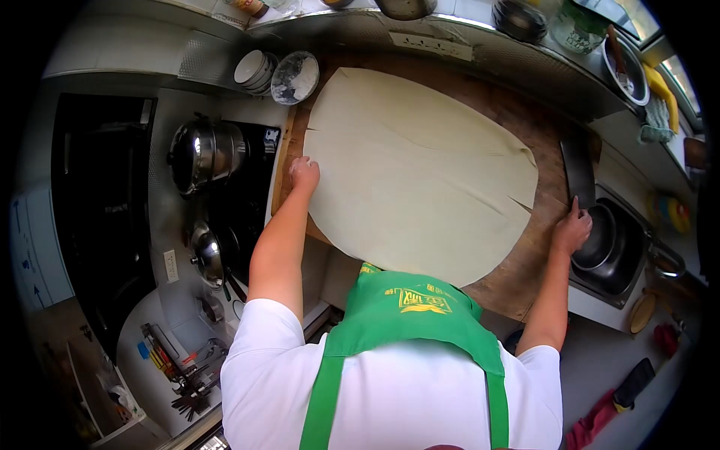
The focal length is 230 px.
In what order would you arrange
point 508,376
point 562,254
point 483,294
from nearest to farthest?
1. point 508,376
2. point 562,254
3. point 483,294

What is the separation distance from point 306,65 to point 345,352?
76.8 centimetres

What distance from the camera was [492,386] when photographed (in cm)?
18.4

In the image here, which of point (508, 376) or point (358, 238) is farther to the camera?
point (358, 238)

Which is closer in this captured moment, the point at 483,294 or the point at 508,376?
the point at 508,376

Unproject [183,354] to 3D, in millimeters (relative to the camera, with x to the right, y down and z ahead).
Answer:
(-947, 692, 787)

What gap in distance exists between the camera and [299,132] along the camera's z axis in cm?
69.6

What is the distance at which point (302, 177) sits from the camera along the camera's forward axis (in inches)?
22.36

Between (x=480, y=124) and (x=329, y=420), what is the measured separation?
0.61m

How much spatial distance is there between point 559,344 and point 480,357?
24.2cm

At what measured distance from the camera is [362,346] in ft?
0.78

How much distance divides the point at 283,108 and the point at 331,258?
1.21 meters

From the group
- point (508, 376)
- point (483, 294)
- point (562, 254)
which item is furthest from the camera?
point (483, 294)

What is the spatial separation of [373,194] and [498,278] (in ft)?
1.41

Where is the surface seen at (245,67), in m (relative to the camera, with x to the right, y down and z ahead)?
(-0.418, -0.547, 0.600)

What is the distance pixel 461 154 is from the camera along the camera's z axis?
1.673 ft

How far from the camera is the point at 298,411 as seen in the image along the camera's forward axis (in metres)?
0.16

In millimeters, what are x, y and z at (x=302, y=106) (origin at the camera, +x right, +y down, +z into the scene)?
(-199, -380, 670)

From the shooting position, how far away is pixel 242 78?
23.79 inches

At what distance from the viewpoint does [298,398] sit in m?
0.17

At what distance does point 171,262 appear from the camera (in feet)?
3.02

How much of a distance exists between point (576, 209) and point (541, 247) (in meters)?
0.15
